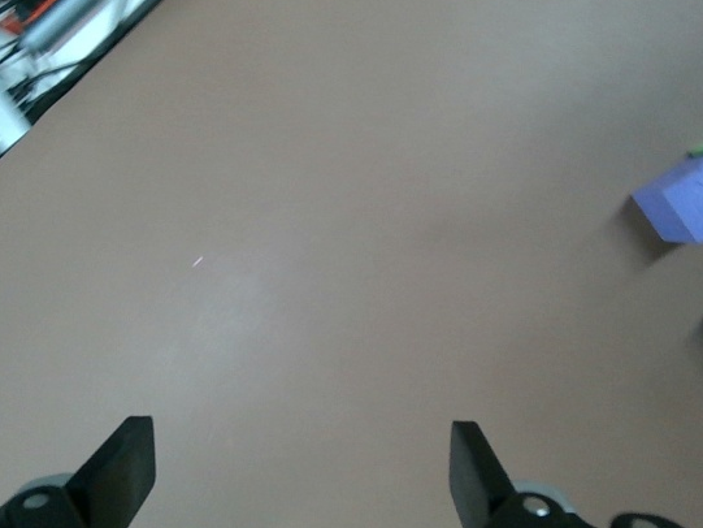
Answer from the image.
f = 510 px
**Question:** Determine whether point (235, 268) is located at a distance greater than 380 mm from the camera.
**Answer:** Yes

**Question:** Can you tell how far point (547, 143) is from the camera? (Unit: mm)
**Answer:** ~517 mm

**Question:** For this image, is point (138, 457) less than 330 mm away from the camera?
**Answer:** Yes

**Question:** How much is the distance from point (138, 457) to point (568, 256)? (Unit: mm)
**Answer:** ~484 mm

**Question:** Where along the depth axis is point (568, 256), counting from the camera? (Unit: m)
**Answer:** ~0.526 m

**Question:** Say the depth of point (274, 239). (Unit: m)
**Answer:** ~0.547 m

